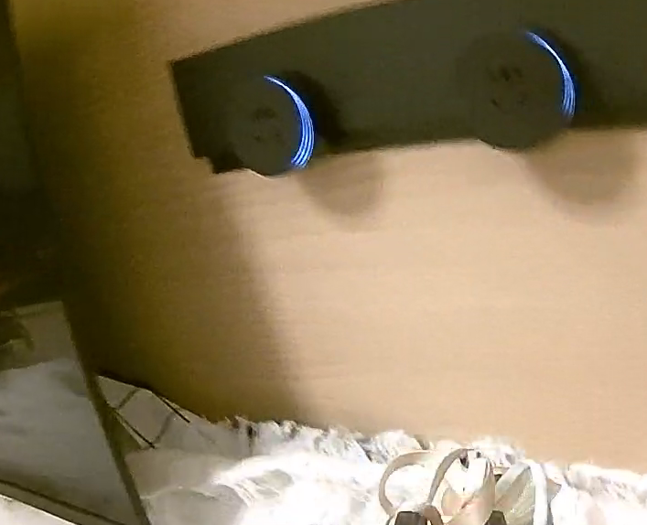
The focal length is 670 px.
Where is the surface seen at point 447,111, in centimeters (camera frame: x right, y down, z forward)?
(6.3, -8.1, 35.2)

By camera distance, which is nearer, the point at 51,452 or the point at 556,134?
the point at 556,134

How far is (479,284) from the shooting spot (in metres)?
0.396

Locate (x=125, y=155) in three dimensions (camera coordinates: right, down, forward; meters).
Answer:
(-0.153, -0.084, 0.506)

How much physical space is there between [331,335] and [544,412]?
0.155 m

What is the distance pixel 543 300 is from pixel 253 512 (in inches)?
10.36

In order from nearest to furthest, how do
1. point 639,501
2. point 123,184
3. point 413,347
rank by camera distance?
point 639,501 → point 413,347 → point 123,184

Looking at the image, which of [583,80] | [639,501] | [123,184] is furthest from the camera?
[123,184]

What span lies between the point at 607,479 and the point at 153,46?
0.416m

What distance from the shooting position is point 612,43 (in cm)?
28.7

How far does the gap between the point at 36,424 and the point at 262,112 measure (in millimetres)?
287

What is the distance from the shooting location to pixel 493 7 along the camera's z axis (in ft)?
1.032

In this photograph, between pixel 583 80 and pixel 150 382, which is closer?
pixel 583 80

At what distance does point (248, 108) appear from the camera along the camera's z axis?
40.3cm

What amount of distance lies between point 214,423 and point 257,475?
4.42 inches

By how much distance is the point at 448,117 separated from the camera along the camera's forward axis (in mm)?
353

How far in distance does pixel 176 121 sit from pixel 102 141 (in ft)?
0.275

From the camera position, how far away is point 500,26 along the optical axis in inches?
12.45

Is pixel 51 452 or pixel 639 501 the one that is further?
pixel 51 452

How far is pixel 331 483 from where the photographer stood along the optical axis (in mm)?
443

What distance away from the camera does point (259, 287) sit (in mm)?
489

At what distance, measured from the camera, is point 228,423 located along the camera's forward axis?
0.547 meters

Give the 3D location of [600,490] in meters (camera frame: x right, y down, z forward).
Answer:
(0.167, 0.137, 0.373)
